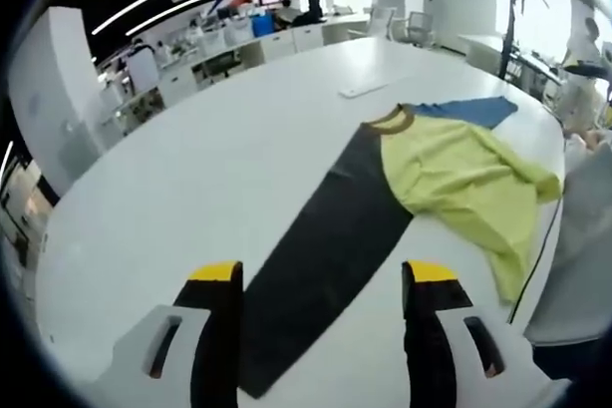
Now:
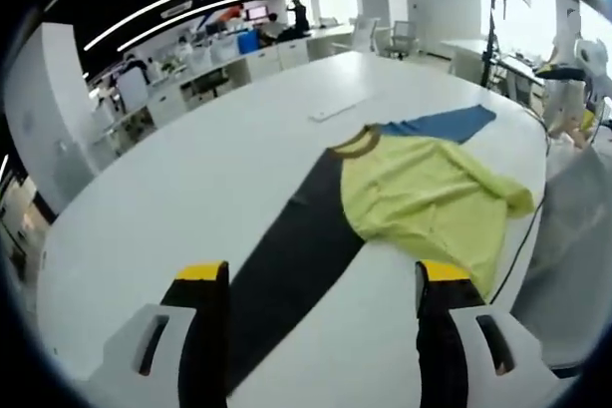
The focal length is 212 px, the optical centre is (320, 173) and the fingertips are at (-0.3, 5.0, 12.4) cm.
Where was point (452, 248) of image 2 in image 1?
[493, 226]
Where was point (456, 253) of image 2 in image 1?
[498, 231]
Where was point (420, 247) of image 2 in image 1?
[465, 224]
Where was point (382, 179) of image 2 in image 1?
[423, 155]
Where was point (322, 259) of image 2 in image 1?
[370, 234]
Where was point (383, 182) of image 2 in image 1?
[424, 158]
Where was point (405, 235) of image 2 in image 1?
[452, 211]
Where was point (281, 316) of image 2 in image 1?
[328, 299]
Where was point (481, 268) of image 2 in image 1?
[521, 247]
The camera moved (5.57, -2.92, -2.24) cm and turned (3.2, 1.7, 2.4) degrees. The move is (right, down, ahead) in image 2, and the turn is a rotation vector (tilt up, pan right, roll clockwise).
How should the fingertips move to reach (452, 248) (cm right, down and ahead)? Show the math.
Same point in image 1: (493, 226)
Lens distortion: too large to triangulate
Depth by eye ~ 24.4 cm
Right of the camera ~ 18.7 cm
Down from the camera ~ 10.6 cm
From the fingertips = (right, down, depth) - fingertips = (18.7, 10.6, 24.4) - (-0.3, 5.0, 12.4) = (19.0, 5.6, 12.0) cm
Is that point where the fingertips would close? no
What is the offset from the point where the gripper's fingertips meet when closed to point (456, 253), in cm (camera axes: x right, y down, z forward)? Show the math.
Same point in image 1: (498, 231)
Lens distortion: too large to triangulate
Depth by eye ~ 23.5 cm
Right of the camera ~ 18.9 cm
Down from the camera ~ 11.2 cm
From the fingertips = (right, down, depth) - fingertips = (18.9, 11.2, 23.5) - (-0.3, 5.0, 12.4) = (19.2, 6.2, 11.1) cm
Is that point where the fingertips would close? no
